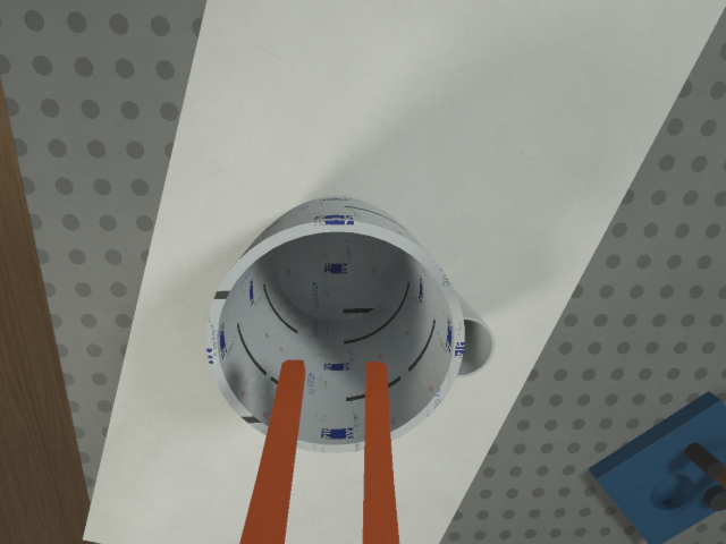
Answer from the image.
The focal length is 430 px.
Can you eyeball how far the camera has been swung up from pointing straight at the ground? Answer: about 18 degrees
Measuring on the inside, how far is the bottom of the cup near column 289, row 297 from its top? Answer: about 10.5 centimeters
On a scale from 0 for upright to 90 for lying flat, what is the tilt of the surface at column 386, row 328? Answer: about 6 degrees
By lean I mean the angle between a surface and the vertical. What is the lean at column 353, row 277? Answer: about 90 degrees
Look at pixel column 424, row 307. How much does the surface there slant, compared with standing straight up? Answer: about 3 degrees
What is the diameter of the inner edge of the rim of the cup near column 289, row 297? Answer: about 8.6 centimeters
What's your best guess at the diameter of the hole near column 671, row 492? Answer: about 3.4 centimeters
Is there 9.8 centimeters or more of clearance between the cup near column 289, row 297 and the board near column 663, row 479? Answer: yes
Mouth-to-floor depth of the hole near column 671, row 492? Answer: about 0.8 centimeters
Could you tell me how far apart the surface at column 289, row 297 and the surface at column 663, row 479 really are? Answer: about 31.6 centimeters
